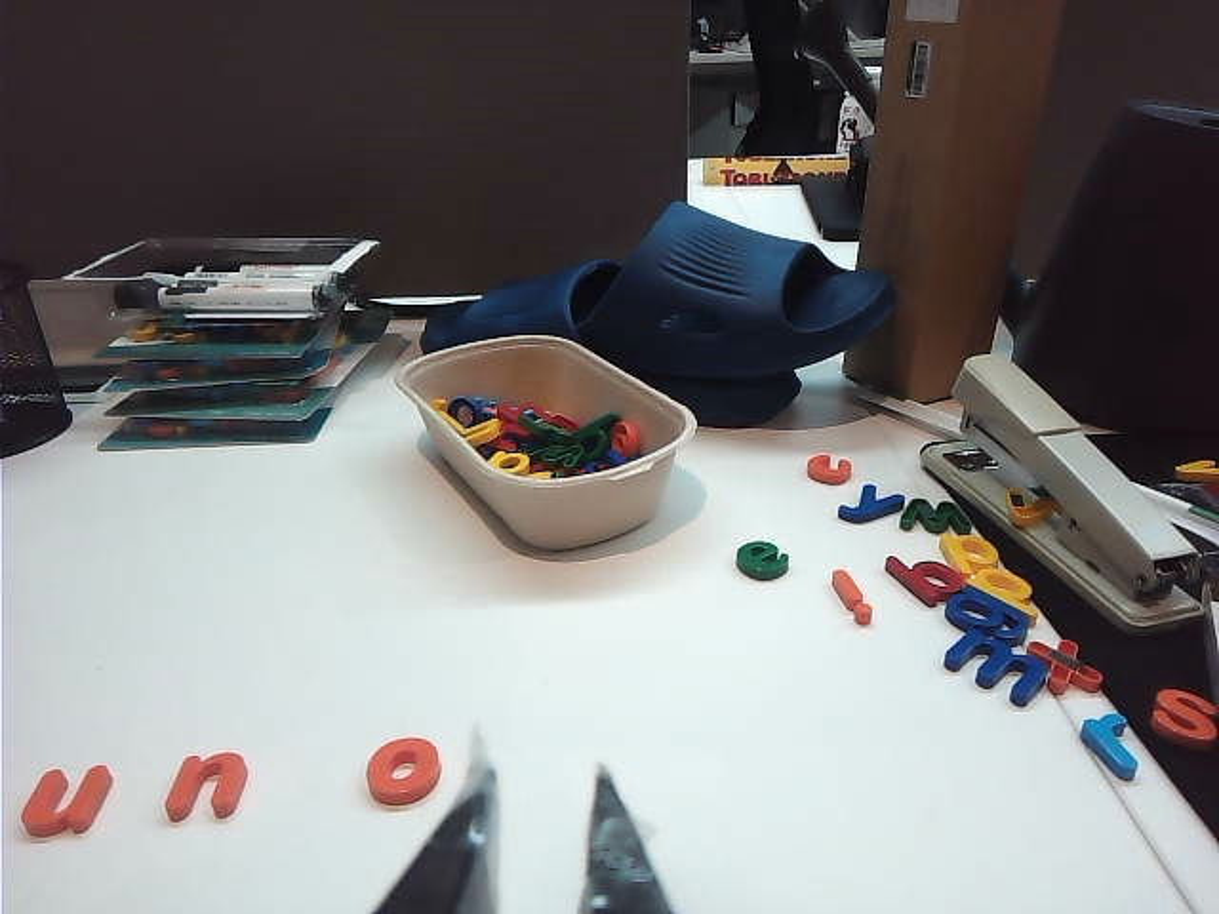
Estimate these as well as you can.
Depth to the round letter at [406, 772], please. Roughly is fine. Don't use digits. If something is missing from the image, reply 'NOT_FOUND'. twelve inches
